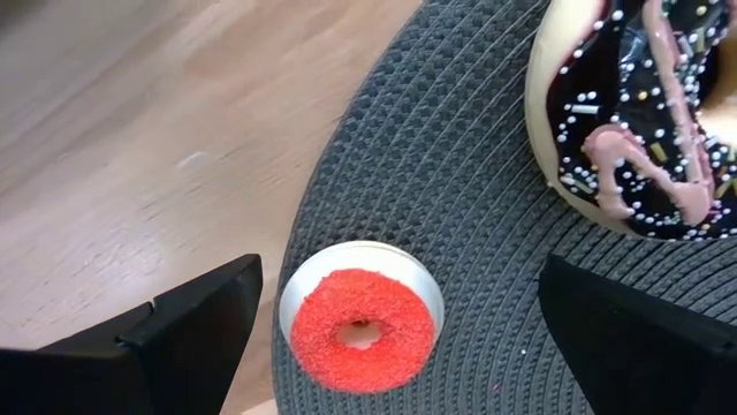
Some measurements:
What lateral and vertical jog brings the TCP onto the line toward the chocolate-sprinkled donut at x=633, y=127? Answer: right: 4.6 cm and up: 4.5 cm
What direction, left or right, puts the gripper in line with the small red donut at x=363, y=332? Answer: left
How far is the small red donut at x=363, y=332 displaced vertically from the end effector's aim, in the end effector frame? Answer: down: 1.3 cm
